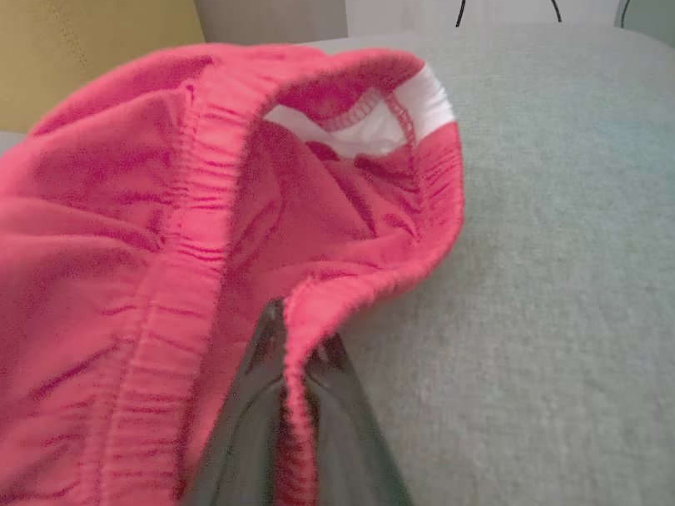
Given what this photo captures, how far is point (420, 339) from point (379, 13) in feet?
2.819

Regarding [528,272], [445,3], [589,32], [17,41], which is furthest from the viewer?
[445,3]

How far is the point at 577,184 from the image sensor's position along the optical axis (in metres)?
0.162

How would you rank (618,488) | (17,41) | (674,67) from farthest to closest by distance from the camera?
(17,41), (674,67), (618,488)

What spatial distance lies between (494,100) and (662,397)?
0.534 ft

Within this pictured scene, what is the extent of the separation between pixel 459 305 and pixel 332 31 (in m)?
0.691

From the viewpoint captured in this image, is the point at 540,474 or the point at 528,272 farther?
the point at 528,272

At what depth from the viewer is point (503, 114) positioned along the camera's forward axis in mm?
207

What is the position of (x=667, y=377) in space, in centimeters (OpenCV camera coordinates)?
(8.1, 3.0, 10.3)

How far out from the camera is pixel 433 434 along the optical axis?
9.4 centimetres

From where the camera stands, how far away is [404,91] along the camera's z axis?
0.499 feet

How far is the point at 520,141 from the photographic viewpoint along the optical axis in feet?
0.617

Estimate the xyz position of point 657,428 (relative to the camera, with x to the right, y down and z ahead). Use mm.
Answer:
(72, 39, 94)

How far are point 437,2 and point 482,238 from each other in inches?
32.14

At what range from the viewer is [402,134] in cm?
15.9

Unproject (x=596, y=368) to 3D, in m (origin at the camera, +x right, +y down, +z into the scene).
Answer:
(0.064, 0.029, 0.105)

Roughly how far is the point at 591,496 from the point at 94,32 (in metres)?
0.579

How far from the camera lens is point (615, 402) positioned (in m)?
0.099

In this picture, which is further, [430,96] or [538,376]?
[430,96]

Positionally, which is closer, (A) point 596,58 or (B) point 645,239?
(B) point 645,239

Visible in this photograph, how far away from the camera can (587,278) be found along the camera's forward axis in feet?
0.419

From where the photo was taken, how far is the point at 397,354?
0.111 metres

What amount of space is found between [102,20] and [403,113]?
46.5 cm
